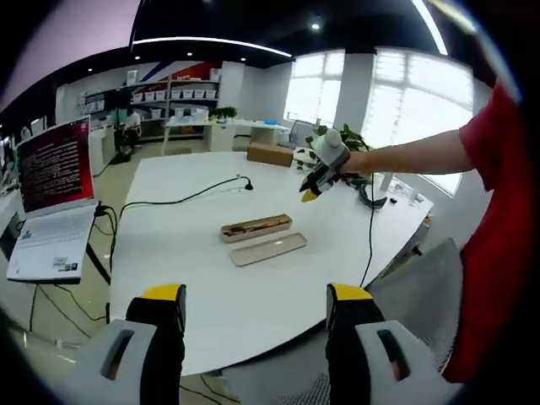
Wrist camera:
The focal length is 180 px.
Can you tell me which is farther away, the case at (256, 228) or the point at (396, 119)?
The point at (396, 119)

Is the gap between the camera and the point at (324, 140) smaller than 50 centimetres? Answer yes or no.
Yes

Which is closer to where the photo was taken from, the point at (348, 283) or the point at (133, 132)?
The point at (348, 283)

How far is the case at (256, 228) located from the point at (344, 302) in cm?
46.4 centimetres

which one is more distant the point at (207, 130) or the point at (173, 245)
The point at (207, 130)

Determine whether the point at (344, 302) is located at a distance greater than 3 centimetres from the camera. Answer yes or no.
Yes

